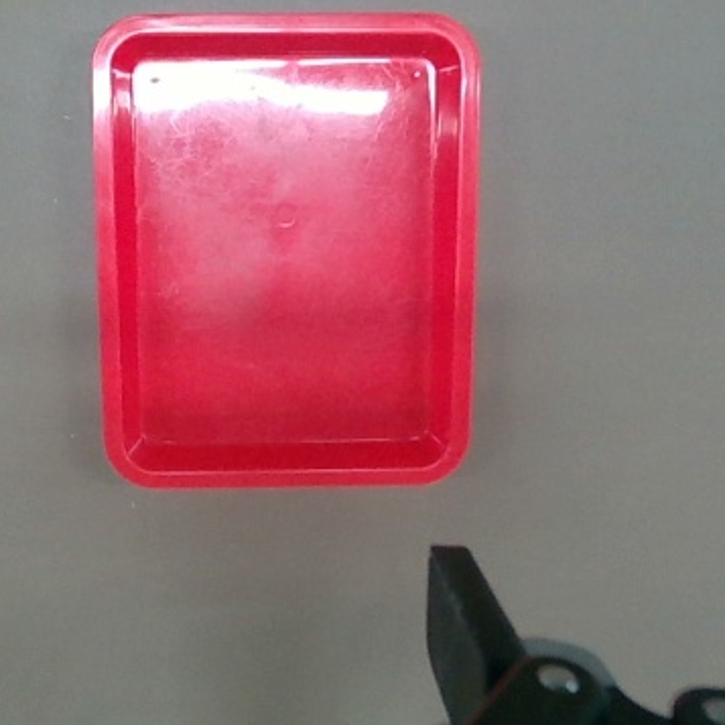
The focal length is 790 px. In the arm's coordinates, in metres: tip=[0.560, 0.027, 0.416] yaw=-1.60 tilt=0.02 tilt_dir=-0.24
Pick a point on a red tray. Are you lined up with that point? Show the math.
Red tray: at (285, 159)
Going straight down, the gripper lands at: (235, 299)
Error right in the picture ≈ 0.037 m
Error up in the picture ≈ 0.101 m
Picture right, in the arm's axes = (cos(yaw), sin(yaw)) = (cos(-1.60), sin(-1.60)) = (-0.029, -1.000)
Picture up, in the arm's axes = (-sin(yaw), cos(yaw)) = (1.000, -0.029)
Move = error right · picture right + error up · picture up = 0.037 · (-0.029, -1.000) + 0.101 · (1.000, -0.029) = (0.100, -0.040) m
New position = tip + move = (0.560, 0.027) + (0.100, -0.040) = (0.660, -0.013) m
Length of the move = √(0.100² + (-0.040)²) = 0.108 m
Lined up (within 0.02 m)? 0.108 ≥ 0.02, so no
